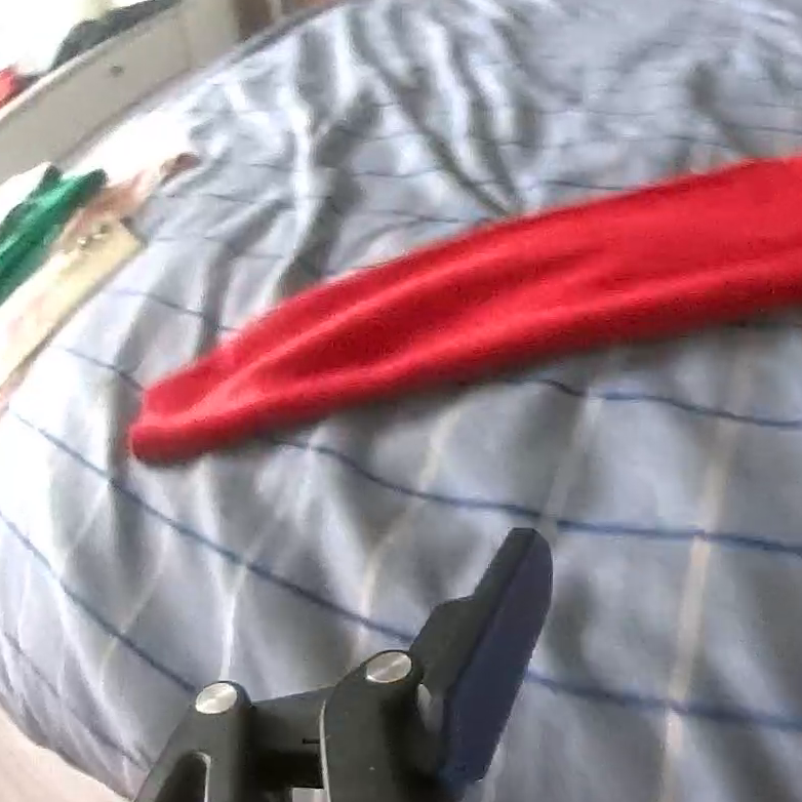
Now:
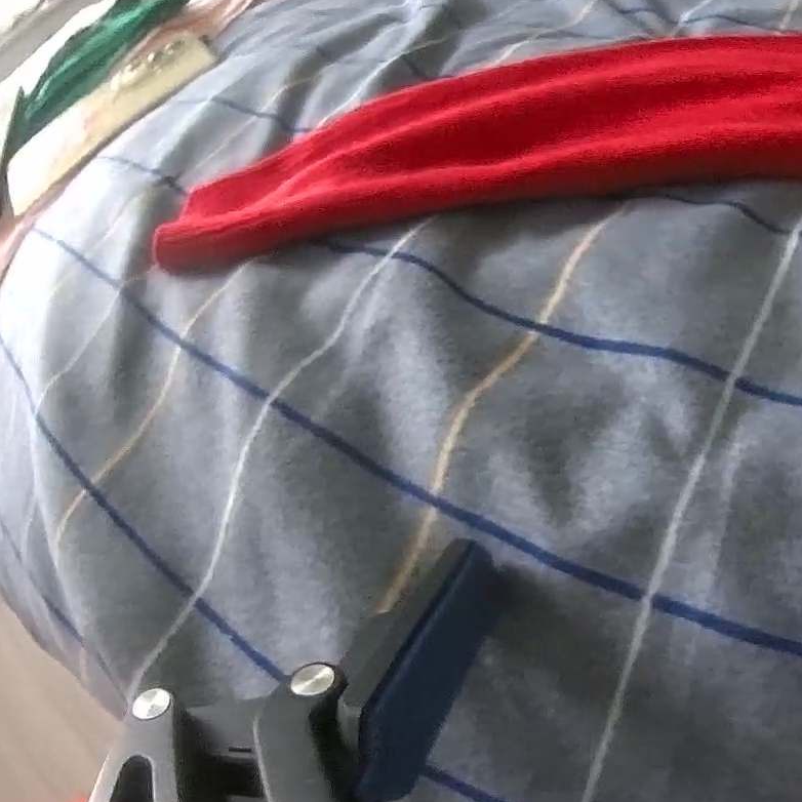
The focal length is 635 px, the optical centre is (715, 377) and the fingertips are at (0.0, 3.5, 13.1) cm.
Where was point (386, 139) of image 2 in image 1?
[293, 351]
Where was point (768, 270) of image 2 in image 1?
[572, 432]
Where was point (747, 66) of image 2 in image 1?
[563, 244]
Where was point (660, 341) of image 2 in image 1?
[498, 497]
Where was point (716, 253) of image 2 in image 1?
[534, 426]
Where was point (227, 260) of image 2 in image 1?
[190, 455]
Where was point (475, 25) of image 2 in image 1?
[352, 211]
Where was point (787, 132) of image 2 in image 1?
[587, 311]
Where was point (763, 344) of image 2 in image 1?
[572, 489]
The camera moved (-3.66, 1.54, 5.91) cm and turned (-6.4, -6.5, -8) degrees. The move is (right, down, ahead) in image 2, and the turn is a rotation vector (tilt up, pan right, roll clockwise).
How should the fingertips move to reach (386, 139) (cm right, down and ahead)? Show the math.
Match in image 1: (293, 351)
Lens distortion: too large to triangulate
Estimated depth: about 16.4 cm
Right of the camera: about -10.0 cm
Down from the camera: about -7.2 cm
Offset = (right, down, depth) - fingertips = (-10.0, -7.2, 16.4) - (0.0, 3.5, 13.1) = (-10.0, -10.7, 3.3) cm
Between the fingers? no
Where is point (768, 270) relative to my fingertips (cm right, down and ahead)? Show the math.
Match in image 1: (572, 432)
Lens distortion: small
Without the rotation = (572, 432) rotated by (6.4, 6.5, 8) degrees = (645, 346)
Shift in x = 645 - 768 = -123 px
Pixels from centre = 645 - 715 = -70 px
Depth = (focal length * move right - pixels from centre * move ahead) / shift = (635 * (-3.66) - (-70) * 5.91) / (-123) = (-2324.1 - (-413.7)) / (-123) = -1910.4 / (-123) = 15.5 cm
Right of the camera = (x - centre x) * depth / focal length = (768 - 715) * 15.5 / 635 = 1.3 cm
Down from the camera = (y - centre y) * depth / focal length = (270 - 377) * 15.5 / 635 = -2.6 cm
Offset = (right, down, depth) - fingertips = (1.3, -2.6, 15.5) - (0.0, 3.5, 13.1) = (1.3, -6.1, 2.4) cm
Between the fingers? no
